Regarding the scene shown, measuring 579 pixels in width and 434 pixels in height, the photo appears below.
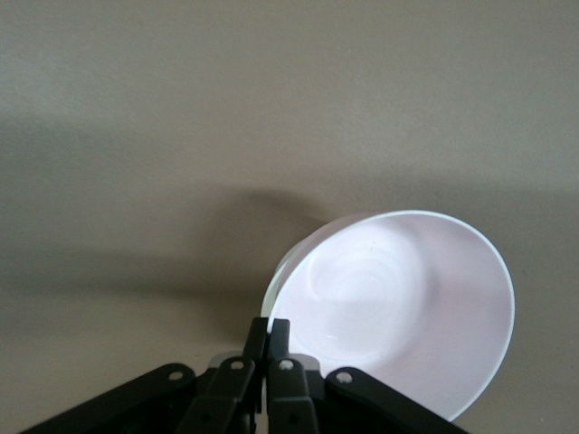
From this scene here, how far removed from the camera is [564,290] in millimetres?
300

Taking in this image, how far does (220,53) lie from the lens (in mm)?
222

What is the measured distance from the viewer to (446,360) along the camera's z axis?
7.07 inches

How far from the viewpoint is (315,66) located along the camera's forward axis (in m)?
0.232

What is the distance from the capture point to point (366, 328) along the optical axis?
20.4cm

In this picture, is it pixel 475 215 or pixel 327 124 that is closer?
pixel 327 124

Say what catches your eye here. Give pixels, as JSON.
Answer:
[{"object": "white bowl", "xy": [274, 287]}]

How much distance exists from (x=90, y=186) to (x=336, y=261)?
0.165 meters

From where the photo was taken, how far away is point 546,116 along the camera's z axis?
0.871 ft

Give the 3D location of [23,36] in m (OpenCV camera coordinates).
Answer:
(-0.158, -0.108, 0.204)

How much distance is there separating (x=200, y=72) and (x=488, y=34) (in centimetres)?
20.2

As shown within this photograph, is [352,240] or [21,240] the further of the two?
[21,240]

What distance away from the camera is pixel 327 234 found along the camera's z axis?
0.541 feet

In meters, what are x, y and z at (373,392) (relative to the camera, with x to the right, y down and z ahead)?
(0.024, 0.051, 0.103)

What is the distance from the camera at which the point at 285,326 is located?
0.153m

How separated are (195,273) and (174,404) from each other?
5.80 inches

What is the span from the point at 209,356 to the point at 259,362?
152 millimetres

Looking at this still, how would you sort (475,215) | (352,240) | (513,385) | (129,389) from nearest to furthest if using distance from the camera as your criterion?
1. (129,389)
2. (352,240)
3. (475,215)
4. (513,385)
